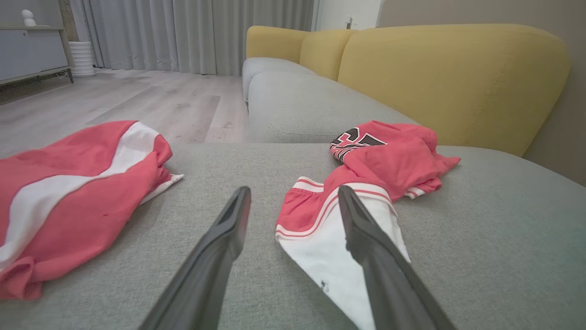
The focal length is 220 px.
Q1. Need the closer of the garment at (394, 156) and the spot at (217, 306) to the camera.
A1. spot at (217, 306)

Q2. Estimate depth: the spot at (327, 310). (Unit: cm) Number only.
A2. 15.5

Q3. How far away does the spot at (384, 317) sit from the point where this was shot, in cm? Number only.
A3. 6.0

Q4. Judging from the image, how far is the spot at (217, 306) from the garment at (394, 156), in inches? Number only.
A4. 10.5

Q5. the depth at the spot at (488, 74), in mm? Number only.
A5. 600

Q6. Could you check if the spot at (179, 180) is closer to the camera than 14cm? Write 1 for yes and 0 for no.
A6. 0

